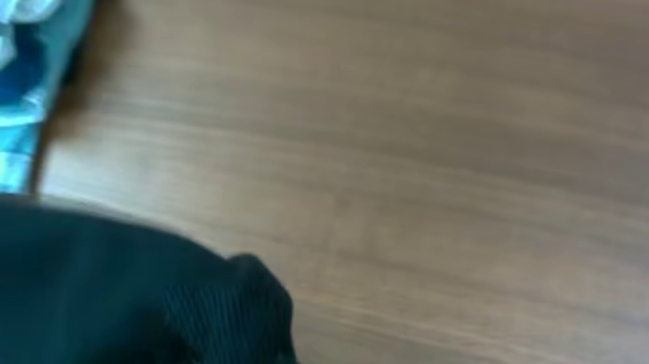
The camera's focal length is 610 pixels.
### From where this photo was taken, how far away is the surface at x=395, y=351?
It's about 0.490 metres away.

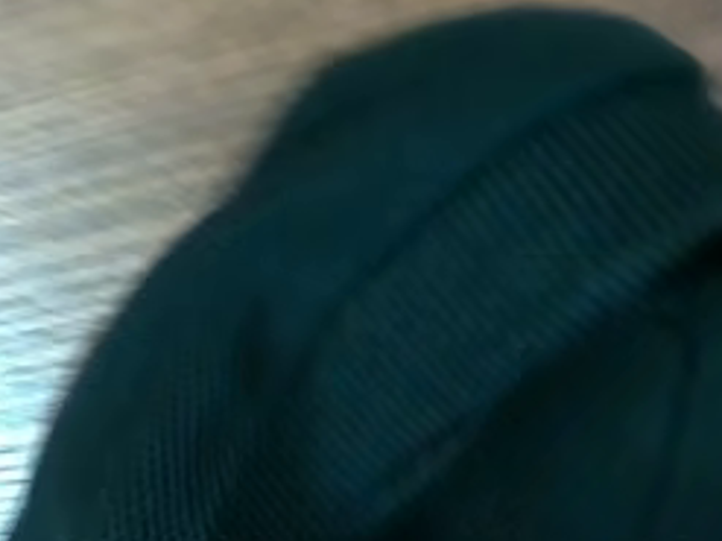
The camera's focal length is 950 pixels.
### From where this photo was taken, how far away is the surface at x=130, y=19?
It's about 0.136 metres away.

